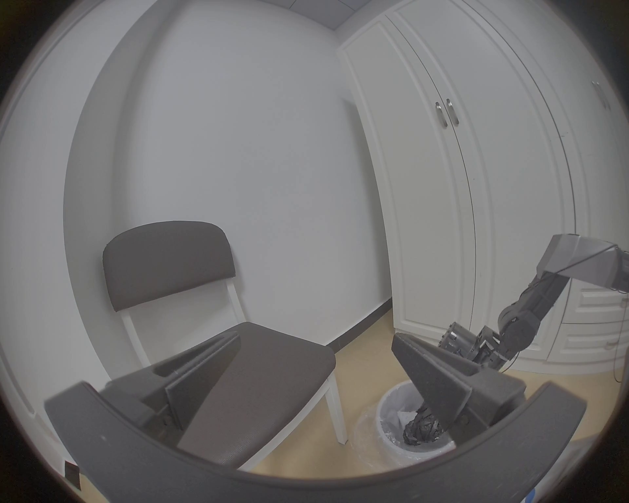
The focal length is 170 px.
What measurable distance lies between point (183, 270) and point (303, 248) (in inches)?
19.10

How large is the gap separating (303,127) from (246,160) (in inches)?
15.13

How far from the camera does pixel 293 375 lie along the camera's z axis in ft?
0.89

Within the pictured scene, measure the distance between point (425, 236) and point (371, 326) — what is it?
717mm

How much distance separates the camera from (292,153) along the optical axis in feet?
2.37

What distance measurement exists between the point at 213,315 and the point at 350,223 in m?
0.80

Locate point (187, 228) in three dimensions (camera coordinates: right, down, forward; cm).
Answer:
(-37.8, -7.0, 43.2)

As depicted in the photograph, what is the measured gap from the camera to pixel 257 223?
637 millimetres

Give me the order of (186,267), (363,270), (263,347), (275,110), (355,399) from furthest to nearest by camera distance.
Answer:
(363,270) → (275,110) → (355,399) → (186,267) → (263,347)

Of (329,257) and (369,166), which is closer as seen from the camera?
(329,257)

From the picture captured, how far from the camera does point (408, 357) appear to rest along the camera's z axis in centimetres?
7.2

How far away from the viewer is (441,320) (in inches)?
24.72

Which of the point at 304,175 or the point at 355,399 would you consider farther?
the point at 304,175

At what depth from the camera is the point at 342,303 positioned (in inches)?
35.90

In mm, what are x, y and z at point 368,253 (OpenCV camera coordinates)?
(346, 8, 1051)

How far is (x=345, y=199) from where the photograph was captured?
0.93m

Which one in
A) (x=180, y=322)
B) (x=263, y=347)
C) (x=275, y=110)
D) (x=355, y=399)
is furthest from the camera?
(x=275, y=110)

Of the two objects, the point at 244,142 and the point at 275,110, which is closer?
the point at 244,142

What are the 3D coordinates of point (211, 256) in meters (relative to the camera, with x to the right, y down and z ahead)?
(-0.318, 0.013, 0.474)

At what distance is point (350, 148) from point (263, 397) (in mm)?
1213

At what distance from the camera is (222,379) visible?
0.867ft

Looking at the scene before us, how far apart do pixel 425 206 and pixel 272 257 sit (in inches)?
26.06

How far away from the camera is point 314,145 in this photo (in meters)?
0.80
